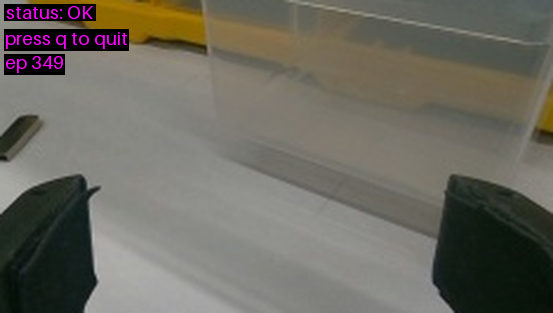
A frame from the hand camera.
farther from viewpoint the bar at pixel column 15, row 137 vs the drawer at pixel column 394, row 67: bar
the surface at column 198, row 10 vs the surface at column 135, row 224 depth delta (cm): 12.2
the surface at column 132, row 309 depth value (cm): 16.6
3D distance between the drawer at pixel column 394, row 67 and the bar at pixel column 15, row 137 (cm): 18.9
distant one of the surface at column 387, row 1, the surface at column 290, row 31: surface at column 290, row 31
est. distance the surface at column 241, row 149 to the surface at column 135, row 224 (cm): 6.7
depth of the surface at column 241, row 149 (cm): 24.6
